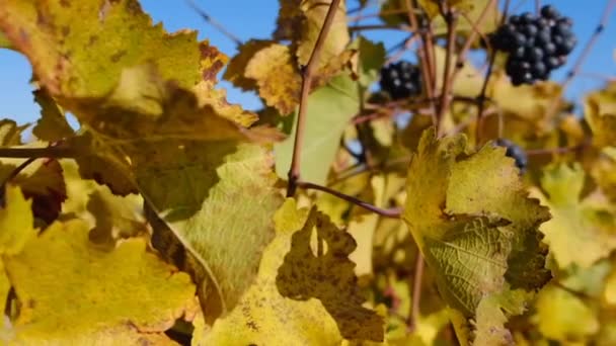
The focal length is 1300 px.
depth from camera for the small twig @ (448, 60)
115.2 cm.
40 cm — is the grape stem @ (352, 200) closer than that to the camera? Answer yes or no.
No.
Please give distance of the grape stem @ (352, 200) from the bunch of black grapes @ (535, 45).
52.3 cm.
How far is the spot at (189, 132) located from the small twig @ (448, 60)?
51.6 cm.
Can you tell how far the bunch of black grapes @ (535, 45) is from the camera?
129.7 cm.
I'm trying to figure out if the spot at (478, 292) or the spot at (189, 132) is closer to the camera. Which?
The spot at (189, 132).
